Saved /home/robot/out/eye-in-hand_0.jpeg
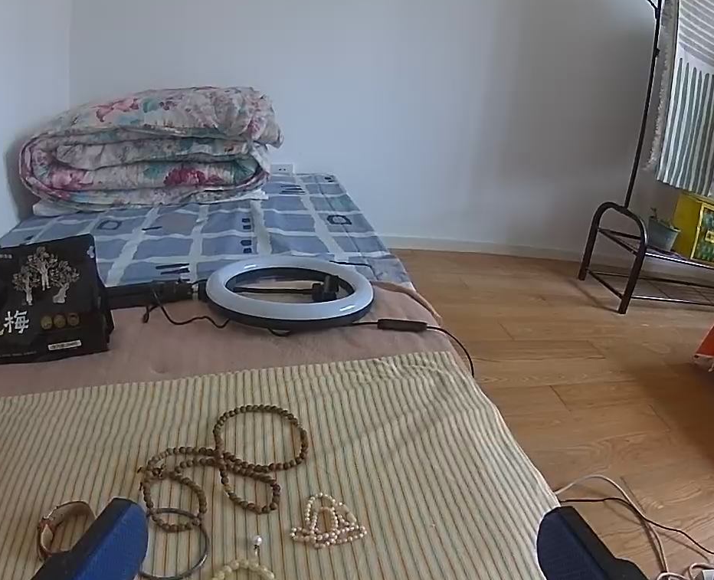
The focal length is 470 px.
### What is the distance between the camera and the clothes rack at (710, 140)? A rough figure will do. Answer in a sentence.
That's 5 feet.

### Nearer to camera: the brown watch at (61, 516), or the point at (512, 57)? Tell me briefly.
The brown watch at (61, 516).

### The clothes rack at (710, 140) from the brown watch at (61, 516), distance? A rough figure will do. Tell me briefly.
Estimated: 8 feet.

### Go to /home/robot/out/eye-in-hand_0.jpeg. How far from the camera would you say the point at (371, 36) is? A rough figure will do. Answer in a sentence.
It's 5 feet away.

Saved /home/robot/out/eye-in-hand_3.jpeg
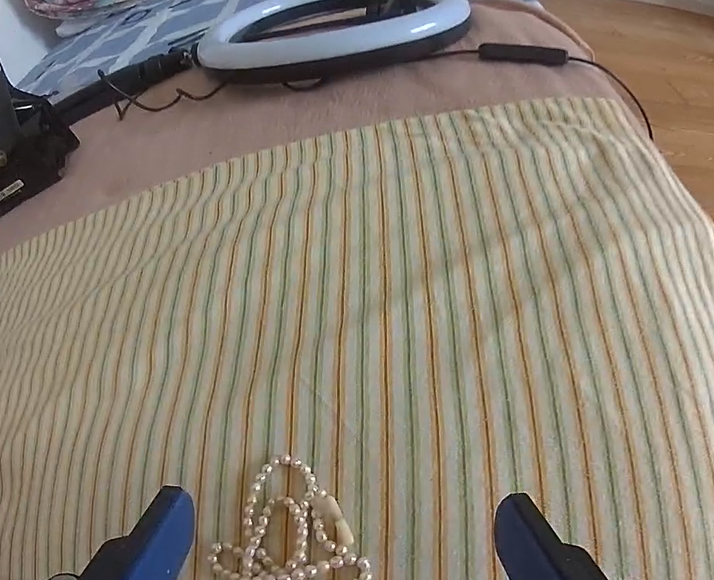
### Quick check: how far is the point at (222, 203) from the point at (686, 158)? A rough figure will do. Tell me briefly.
Approximately 3 feet.

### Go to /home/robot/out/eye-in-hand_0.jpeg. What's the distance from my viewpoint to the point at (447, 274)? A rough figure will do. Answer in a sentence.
The depth is 6 feet.

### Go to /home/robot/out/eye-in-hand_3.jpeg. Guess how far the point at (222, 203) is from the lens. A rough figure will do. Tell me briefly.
Around 1 foot.

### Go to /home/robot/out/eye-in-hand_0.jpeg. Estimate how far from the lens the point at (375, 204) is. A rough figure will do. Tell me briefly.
Around 6 feet.

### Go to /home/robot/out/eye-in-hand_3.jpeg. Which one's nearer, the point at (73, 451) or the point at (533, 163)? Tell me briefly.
The point at (73, 451), by the look of it.

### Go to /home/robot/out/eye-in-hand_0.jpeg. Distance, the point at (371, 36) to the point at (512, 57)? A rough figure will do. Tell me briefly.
2 feet

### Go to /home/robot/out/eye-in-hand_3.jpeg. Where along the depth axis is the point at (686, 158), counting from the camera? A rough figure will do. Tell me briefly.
About 2 feet from the camera.

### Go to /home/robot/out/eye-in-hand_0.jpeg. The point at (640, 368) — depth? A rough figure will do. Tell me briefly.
Approximately 4 feet.

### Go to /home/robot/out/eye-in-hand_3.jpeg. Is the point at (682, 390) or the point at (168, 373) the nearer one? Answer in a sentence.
That would be the point at (682, 390).

